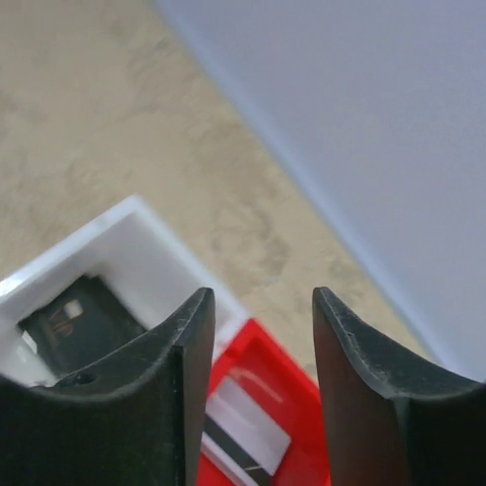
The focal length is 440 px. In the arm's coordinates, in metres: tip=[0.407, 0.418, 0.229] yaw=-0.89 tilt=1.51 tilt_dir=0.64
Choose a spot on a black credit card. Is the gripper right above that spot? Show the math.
Black credit card: at (78, 325)
Going straight down, the gripper lands at: (86, 422)
Error right in the picture ≈ -0.023 m
Error up in the picture ≈ 0.062 m
Picture right, in the arm's axes = (cos(yaw), sin(yaw)) = (cos(-0.89), sin(-0.89)) = (0.629, -0.777)
Picture up, in the arm's axes = (-sin(yaw), cos(yaw)) = (0.777, 0.629)
Move = error right × picture right + error up × picture up = -0.023 × (0.629, -0.777) + 0.062 × (0.777, 0.629) = (0.034, 0.057) m
Goal = tip + move = (0.407, 0.418) + (0.034, 0.057) = (0.441, 0.475) m
Length of the move = √(0.034² + 0.057²) = 0.066 m
Lined up (within 0.02 m)? 0.066 ≥ 0.02, so no
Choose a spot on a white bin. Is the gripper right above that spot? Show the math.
White bin: at (113, 238)
Going straight down, the gripper lands at: (86, 422)
Error right in the picture ≈ -0.022 m (as if seen from straight overhead; perspective puts the point's pixel right of the landing spot)
Error up in the picture ≈ 0.111 m
Picture right, in the arm's axes = (cos(yaw), sin(yaw)) = (cos(-0.89), sin(-0.89)) = (0.629, -0.777)
Picture up, in the arm's axes = (-sin(yaw), cos(yaw)) = (0.777, 0.629)
Move = error right × picture right + error up × picture up = -0.022 × (0.629, -0.777) + 0.111 × (0.777, 0.629) = (0.072, 0.087) m
Goal = tip + move = (0.407, 0.418) + (0.072, 0.087) = (0.479, 0.505) m
Length of the move = √(0.072² + 0.087²) = 0.113 m
Lined up (within 0.02 m)? 0.113 ≥ 0.02, so no
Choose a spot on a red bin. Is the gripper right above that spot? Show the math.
Red bin: at (280, 370)
Going straight down, the gripper lands at: (86, 422)
Error right in the picture ≈ 0.113 m
Error up in the picture ≈ 0.039 m
Picture right, in the arm's axes = (cos(yaw), sin(yaw)) = (cos(-0.89), sin(-0.89)) = (0.629, -0.777)
Picture up, in the arm's axes = (-sin(yaw), cos(yaw)) = (0.777, 0.629)
Move = error right × picture right + error up × picture up = 0.113 × (0.629, -0.777) + 0.039 × (0.777, 0.629) = (0.101, -0.063) m
Goal = tip + move = (0.407, 0.418) + (0.101, -0.063) = (0.508, 0.355) m
Length of the move = √(0.101² + (-0.063)²) = 0.119 m
Lined up (within 0.02 m)? 0.119 ≥ 0.02, so no
